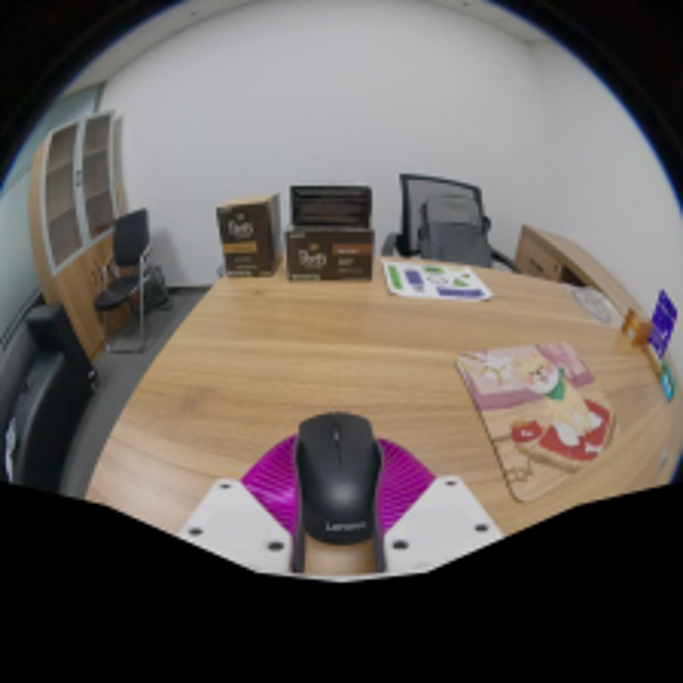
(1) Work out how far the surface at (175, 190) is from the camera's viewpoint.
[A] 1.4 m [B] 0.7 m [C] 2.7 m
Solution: A
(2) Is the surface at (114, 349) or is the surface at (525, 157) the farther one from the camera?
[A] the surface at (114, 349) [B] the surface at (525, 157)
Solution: A
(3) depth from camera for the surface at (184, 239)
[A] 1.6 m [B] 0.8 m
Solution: A
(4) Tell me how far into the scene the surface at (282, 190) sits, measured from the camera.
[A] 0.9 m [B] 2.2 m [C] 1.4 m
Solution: C
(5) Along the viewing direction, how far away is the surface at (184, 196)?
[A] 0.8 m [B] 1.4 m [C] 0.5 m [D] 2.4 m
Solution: B
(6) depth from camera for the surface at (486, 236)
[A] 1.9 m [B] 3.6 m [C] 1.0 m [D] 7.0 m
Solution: C
